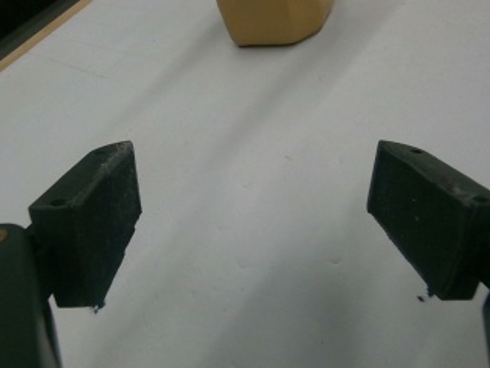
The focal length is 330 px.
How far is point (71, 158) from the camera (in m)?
0.216
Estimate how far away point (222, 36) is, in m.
0.247
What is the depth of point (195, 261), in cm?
14.4
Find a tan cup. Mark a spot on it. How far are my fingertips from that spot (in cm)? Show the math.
Where the fingertips would meet: at (252, 169), depth: about 10.8 cm
Tan cup: at (265, 22), depth: about 20.1 cm
Forward = object depth - fingertip depth = 20.1 - 10.8 = 9.3 cm
Right of the fingertips: about 1.2 cm
Down from the fingertips: about -9.4 cm
Total distance = sqrt(forward^2 + right^2 + down^2) = sqrt(9.3^2 + 1.2^2 + (-9.4)^2) = 13.3 cm
